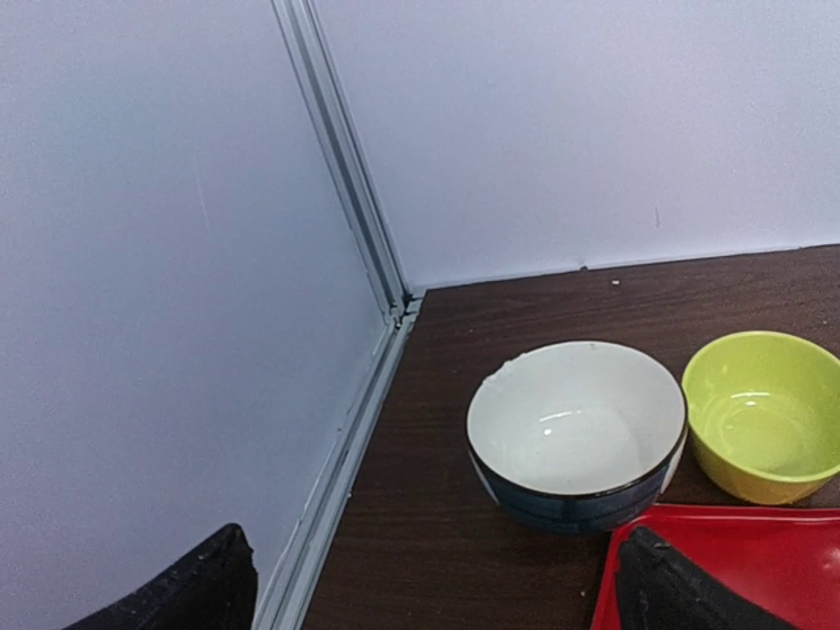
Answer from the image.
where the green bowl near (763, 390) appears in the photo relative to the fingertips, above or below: Above.
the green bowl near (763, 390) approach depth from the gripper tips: 13.4 cm.
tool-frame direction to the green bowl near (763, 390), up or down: Down.
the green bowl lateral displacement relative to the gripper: Right: 21.6 cm.
